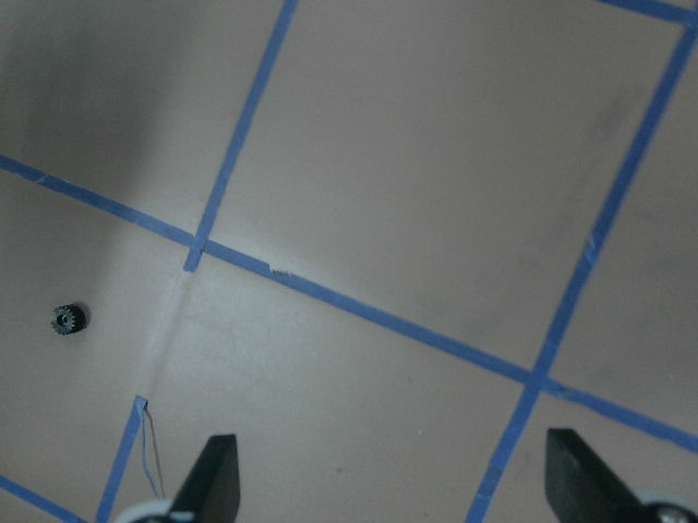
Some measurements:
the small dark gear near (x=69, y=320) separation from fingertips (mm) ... 311
